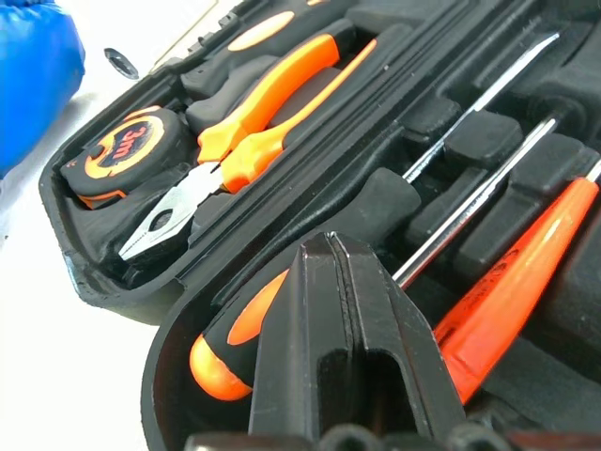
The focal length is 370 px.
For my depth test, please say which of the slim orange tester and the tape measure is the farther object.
the tape measure
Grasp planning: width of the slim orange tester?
11 millimeters
